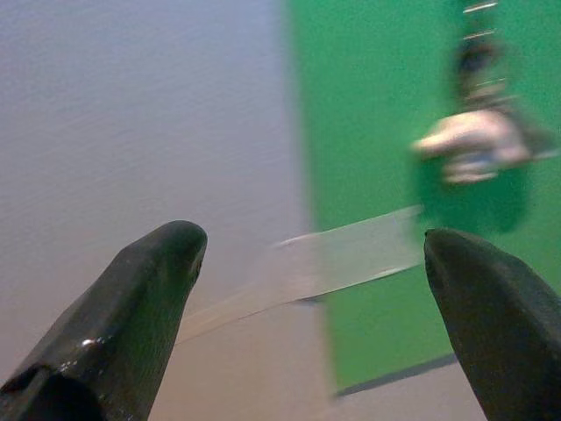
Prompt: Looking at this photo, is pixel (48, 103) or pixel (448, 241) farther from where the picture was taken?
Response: pixel (48, 103)

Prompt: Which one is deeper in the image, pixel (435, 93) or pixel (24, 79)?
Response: pixel (435, 93)

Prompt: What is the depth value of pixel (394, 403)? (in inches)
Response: 12.1 in

